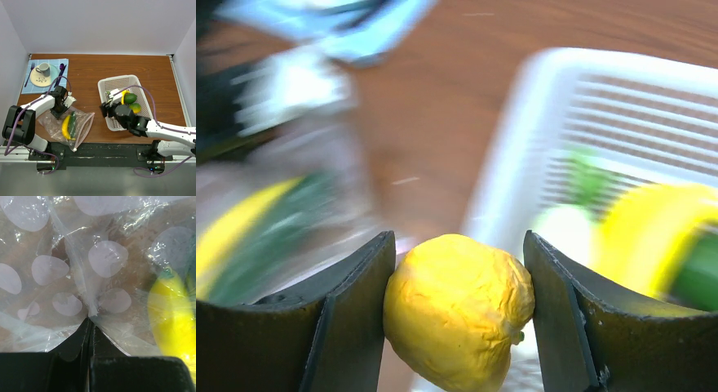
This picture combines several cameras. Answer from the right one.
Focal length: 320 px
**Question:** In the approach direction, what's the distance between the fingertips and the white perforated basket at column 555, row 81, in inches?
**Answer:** 7.2 inches.

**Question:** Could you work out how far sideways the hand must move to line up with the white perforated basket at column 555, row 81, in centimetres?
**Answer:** 8.3 centimetres to the right.

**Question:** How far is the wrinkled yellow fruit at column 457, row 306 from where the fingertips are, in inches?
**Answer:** 1.9 inches.

